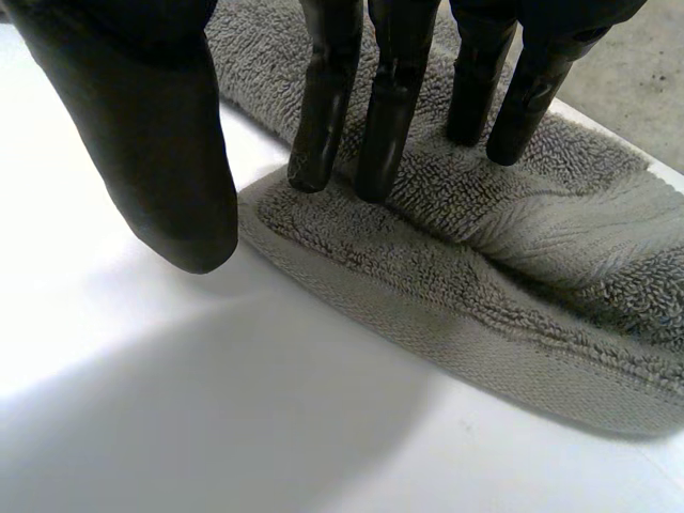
Q1. How far off is the surface at (66, 239) from whoever took this picture?
A1. ~203 mm.

Q2. Say the depth of the surface at (119, 309).
A2. ~190 mm.

Q3. Work out how far the surface at (290, 468) is from the camera's viewpoint.
A3. ~169 mm.

Q4. Between the surface at (273, 416) and the surface at (653, 102), which is at greater depth?
A4. The surface at (653, 102).

Q5. What's the camera's distance to the surface at (331, 423)?
A5. ~183 mm.

Q6. Is it more than 90 mm from the camera to the surface at (250, 409)? Yes or no?
A6. Yes.

